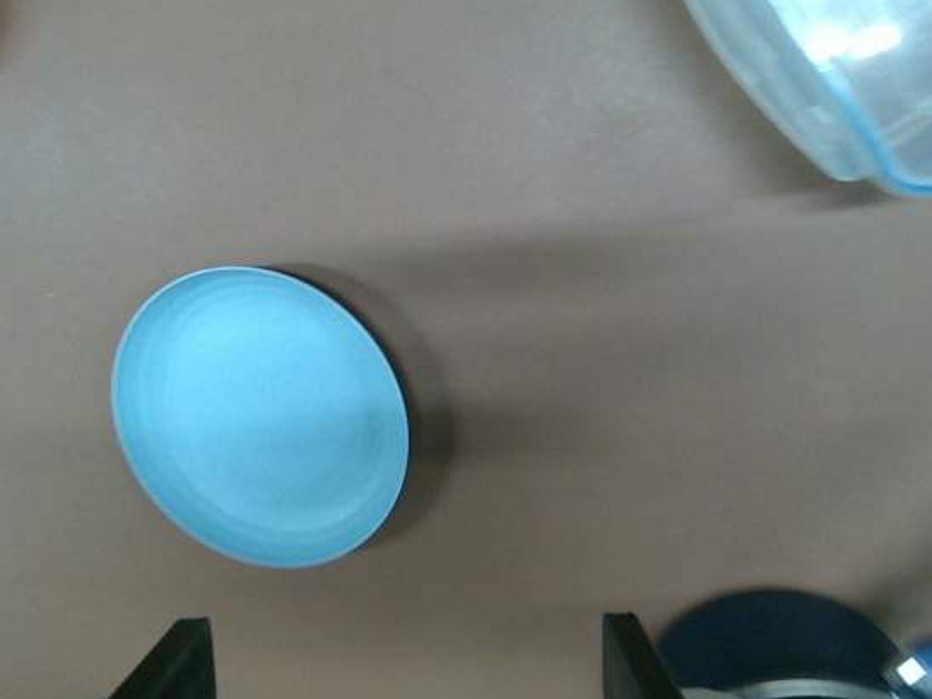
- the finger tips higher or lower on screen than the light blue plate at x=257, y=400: lower
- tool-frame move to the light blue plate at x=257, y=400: 11.5cm to the left, 1.6cm up and 27.2cm forward
